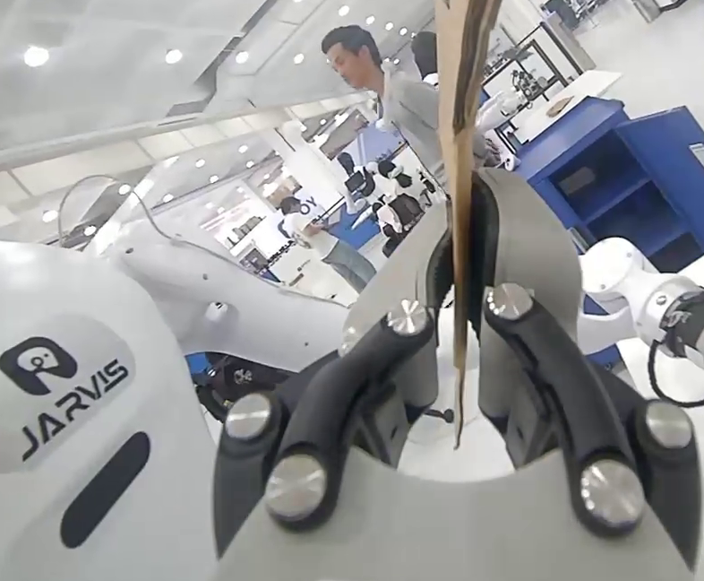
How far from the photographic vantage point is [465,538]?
0.202ft

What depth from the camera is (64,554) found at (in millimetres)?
257

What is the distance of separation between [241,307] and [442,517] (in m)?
0.46

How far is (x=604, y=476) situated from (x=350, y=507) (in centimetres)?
3.6

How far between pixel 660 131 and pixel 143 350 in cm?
117.8

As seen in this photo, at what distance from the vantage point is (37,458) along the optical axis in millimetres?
249

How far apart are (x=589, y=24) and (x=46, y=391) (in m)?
6.66

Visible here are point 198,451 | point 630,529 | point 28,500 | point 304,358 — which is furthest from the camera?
point 304,358

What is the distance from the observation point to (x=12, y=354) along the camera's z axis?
261mm

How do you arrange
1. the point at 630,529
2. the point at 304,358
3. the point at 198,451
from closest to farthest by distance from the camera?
the point at 630,529 → the point at 198,451 → the point at 304,358

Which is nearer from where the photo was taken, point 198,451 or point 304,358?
point 198,451

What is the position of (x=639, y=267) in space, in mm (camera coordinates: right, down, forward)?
(309, -18, 411)

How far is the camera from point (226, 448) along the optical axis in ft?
0.26

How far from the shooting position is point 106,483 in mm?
283

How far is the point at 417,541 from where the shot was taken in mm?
63

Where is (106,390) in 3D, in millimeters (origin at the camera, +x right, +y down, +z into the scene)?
(-141, 57, 293)

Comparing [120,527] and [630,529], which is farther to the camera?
[120,527]

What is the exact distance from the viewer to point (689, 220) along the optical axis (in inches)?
41.20

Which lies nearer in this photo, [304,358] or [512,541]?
[512,541]

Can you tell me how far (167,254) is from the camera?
19.19 inches

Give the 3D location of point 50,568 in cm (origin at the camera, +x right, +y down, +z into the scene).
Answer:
(-14.4, 13.3, 24.9)

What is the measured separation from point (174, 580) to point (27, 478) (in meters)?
0.12

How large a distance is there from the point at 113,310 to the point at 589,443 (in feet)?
1.09
